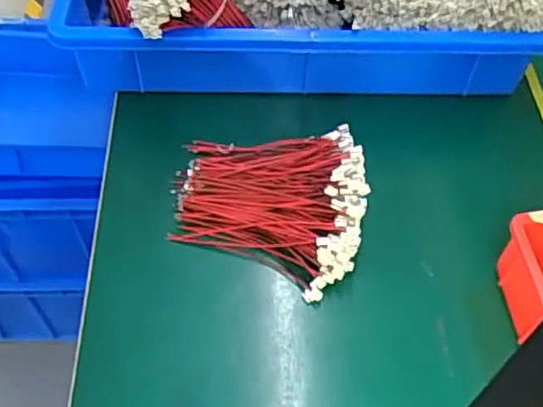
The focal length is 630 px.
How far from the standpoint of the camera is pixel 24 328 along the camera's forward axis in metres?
1.191

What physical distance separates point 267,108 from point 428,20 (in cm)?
16.6

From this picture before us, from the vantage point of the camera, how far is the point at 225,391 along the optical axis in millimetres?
421

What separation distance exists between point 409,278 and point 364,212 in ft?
0.228

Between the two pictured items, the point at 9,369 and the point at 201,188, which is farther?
the point at 9,369

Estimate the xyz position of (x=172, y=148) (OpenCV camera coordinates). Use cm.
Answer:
(-8.6, -4.8, 54.7)

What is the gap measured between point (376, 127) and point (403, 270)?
143 millimetres

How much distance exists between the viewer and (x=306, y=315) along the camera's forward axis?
1.510 ft

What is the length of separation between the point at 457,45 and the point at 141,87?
280mm

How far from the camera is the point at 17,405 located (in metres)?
1.154

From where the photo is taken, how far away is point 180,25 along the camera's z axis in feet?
1.664

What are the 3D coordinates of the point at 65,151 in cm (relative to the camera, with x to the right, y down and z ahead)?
(-28.5, -7.2, 86.9)

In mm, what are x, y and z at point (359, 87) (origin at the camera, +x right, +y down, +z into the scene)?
(83, -109, 589)

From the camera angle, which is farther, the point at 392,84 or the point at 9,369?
the point at 9,369

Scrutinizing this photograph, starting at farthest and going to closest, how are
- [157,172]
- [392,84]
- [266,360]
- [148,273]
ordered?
1. [392,84]
2. [157,172]
3. [148,273]
4. [266,360]

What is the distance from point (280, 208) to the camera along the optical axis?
0.482 metres

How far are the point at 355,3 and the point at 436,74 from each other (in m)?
0.098

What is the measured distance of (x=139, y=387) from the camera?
0.429m

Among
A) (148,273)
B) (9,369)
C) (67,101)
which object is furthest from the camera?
(9,369)

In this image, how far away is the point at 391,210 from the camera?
0.527 metres

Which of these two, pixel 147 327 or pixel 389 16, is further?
pixel 389 16

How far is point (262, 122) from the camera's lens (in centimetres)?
55.5

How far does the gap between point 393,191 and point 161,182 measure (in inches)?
7.77
